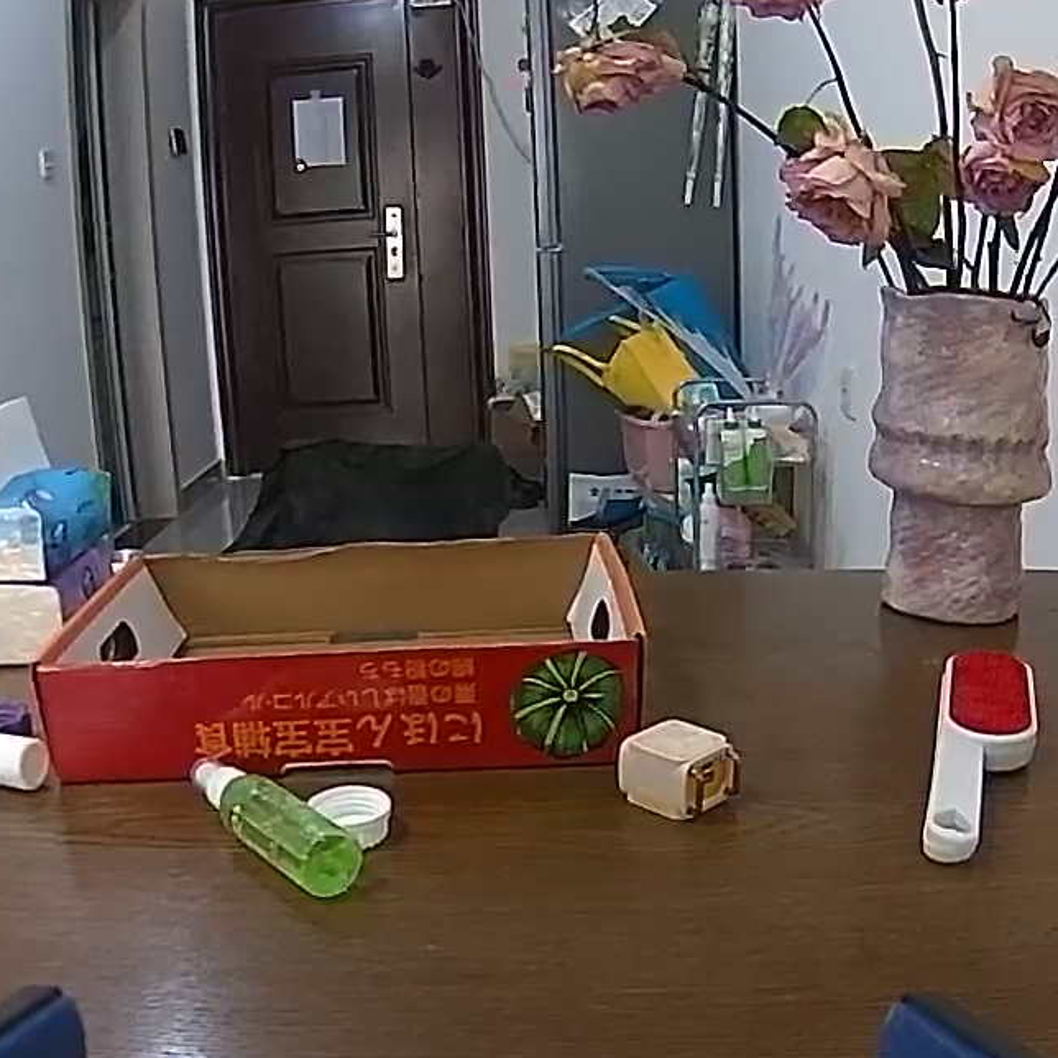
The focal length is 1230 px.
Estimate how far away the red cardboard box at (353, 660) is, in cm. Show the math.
Physical size ≈ 33.1 cm
Endpoints: (31, 676), (646, 647)
Apparent size = √((646 − 31)² + (676 − 647)²) = 616 px
Depth = focal length × physical size / apparent size = 1230 × 33.1 / 616 = 66.1 cm
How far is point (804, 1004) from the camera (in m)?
0.452
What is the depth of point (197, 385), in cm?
487.9
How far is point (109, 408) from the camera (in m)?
4.047
